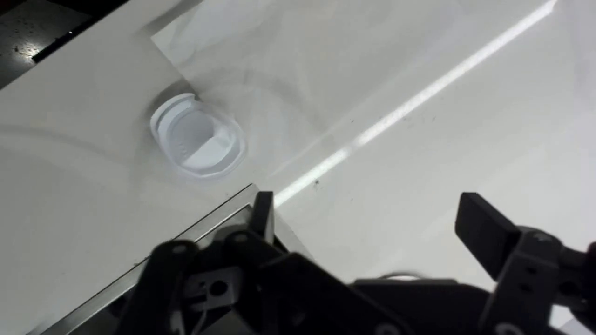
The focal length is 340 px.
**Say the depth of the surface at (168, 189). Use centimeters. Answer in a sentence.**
Relative to the camera, the surface at (168, 189) sits at a depth of 35.1 centimeters.

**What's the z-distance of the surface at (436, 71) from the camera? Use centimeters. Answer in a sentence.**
The image puts the surface at (436, 71) at a depth of 37.8 centimeters.

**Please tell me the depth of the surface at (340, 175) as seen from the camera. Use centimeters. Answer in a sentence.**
The camera is separated from the surface at (340, 175) by 39.1 centimeters.

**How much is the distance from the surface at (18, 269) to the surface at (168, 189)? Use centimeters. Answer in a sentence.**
A straight line from the surface at (18, 269) to the surface at (168, 189) would be 17.0 centimeters long.

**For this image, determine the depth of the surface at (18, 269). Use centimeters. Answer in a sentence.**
The distance from the camera to the surface at (18, 269) is 34.5 centimeters.

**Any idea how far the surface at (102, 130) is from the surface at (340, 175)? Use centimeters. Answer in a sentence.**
The estimated distance from the surface at (340, 175) to the surface at (102, 130) is 24.6 centimeters.

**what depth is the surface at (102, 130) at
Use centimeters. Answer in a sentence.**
Looking through the camera, the surface at (102, 130) is about 31.9 centimeters away.

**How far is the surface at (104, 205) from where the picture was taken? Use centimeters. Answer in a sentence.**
Seen from the camera, the surface at (104, 205) lies at a depth of 34.5 centimeters.

